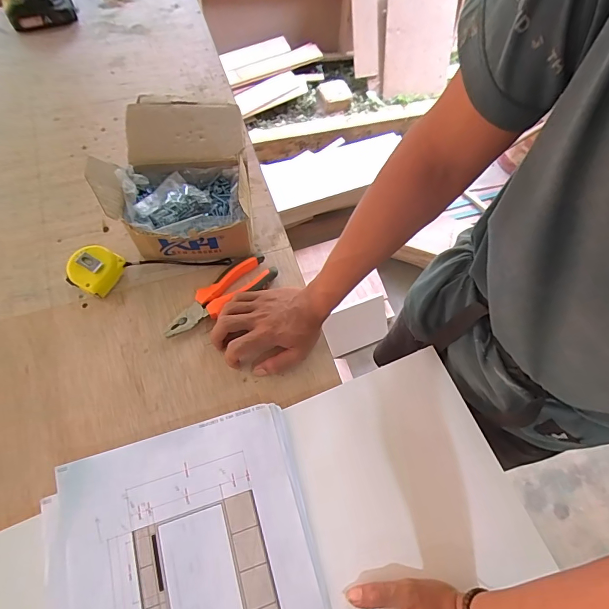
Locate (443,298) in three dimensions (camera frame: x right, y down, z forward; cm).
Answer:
(18.0, -0.8, 49.2)

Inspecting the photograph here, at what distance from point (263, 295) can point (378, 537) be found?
329mm

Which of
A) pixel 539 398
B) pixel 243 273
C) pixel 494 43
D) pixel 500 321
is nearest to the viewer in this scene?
pixel 494 43

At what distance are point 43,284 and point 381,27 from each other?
8.095ft

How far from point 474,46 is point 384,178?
0.402ft

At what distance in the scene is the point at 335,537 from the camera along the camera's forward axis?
0.436m

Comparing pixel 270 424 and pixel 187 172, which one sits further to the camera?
pixel 187 172

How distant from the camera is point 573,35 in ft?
0.664

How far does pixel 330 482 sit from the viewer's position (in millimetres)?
460

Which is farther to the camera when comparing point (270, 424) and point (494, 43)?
point (270, 424)

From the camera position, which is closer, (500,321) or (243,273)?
(500,321)

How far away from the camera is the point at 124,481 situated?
1.421 ft

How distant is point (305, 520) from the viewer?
0.434 m

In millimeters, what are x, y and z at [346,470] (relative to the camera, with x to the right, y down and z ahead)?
(52, 206, 471)

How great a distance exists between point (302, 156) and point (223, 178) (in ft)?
4.042

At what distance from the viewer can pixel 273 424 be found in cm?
46.9

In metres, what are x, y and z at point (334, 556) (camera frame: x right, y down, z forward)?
(0.034, 0.283, 0.427)

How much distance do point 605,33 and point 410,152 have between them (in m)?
0.151

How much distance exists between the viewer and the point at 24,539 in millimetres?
410

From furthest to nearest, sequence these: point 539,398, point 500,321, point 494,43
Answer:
point 539,398 → point 500,321 → point 494,43

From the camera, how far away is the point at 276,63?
2515 mm

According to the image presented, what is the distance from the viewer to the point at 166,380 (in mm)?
505

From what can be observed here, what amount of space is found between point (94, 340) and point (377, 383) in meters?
0.389
